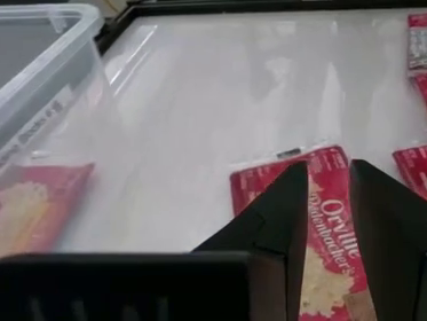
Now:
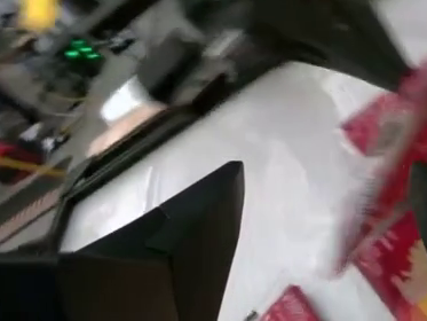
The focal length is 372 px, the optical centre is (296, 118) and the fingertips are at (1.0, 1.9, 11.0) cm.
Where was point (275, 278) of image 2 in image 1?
[325, 137]
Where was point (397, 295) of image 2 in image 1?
[421, 182]
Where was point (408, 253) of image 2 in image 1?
out of view
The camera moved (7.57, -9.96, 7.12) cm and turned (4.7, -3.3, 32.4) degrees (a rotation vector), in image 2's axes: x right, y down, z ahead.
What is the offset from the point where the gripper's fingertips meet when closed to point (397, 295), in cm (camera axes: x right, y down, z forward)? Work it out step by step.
Same point in image 1: (421, 182)
Lens distortion: small
With the camera's turn undone = (421, 182) rotated by (-4.7, 3.3, -32.4) degrees = (470, 128)
Disparity in y = 128 - 295 = -167 px
Pixels from centre = 128 - 118 = 10 px
Depth = (focal length × move down - pixels from centre × move ahead) / disparity = (372 × (-9.96) - 10 × 7.12) / (-167) = (-3705.12 - 71.2) / (-167) = -3776.32 / (-167) = 22.6 cm
Right of the camera = (x - centre x) × depth / focal length = (397 - 296) × 22.6 / 372 = 6.1 cm
Down from the camera = (y - centre y) × depth / focal length = (295 - 118) × 22.6 / 372 = 10.8 cm
Offset = (right, down, depth) - fingertips = (6.1, 10.8, 22.6) - (1.0, 1.9, 11.0) = (5.1, 8.9, 11.6) cm
Between the fingers? no
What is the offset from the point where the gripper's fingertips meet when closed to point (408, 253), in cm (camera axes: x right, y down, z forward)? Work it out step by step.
Same point in image 1: out of view, so can't triangulate
Estimated depth ≈ 23.6 cm
Right of the camera = (x - centre x) × depth / focal length = (408 - 296) × 23.6 / 372 = 7.1 cm
Down from the camera = (y - centre y) × depth / focal length = (253 - 118) × 23.6 / 372 = 8.6 cm
Offset = (right, down, depth) - fingertips = (7.1, 8.6, 23.6) - (1.0, 1.9, 11.0) = (6.1, 6.7, 12.6) cm
Between the fingers? no
